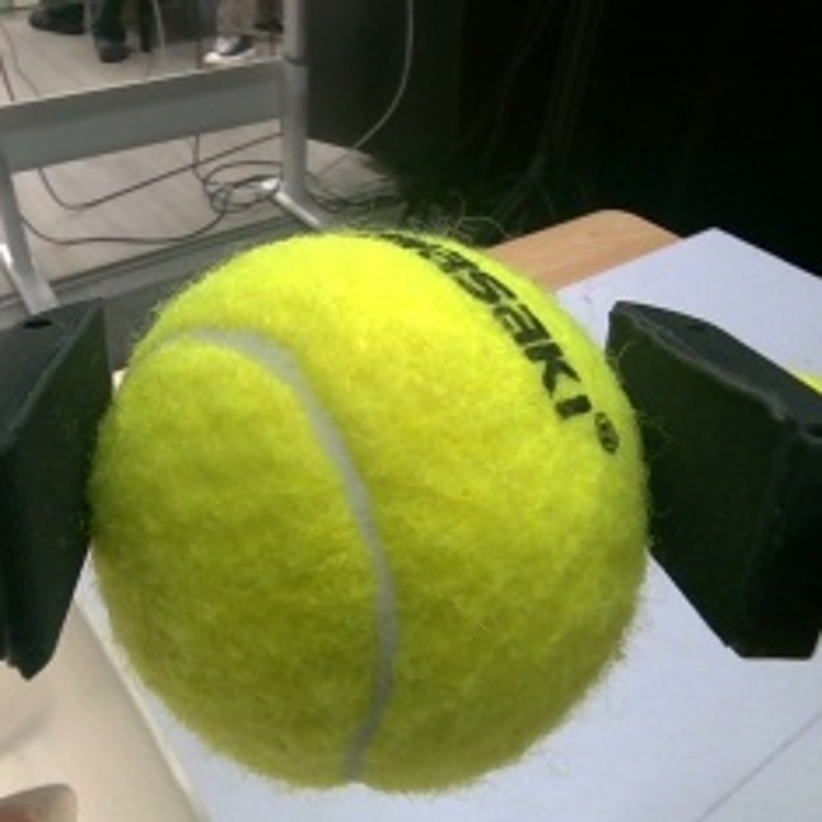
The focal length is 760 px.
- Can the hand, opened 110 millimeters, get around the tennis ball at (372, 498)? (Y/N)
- Y
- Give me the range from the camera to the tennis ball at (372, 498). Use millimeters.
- 79 millimeters
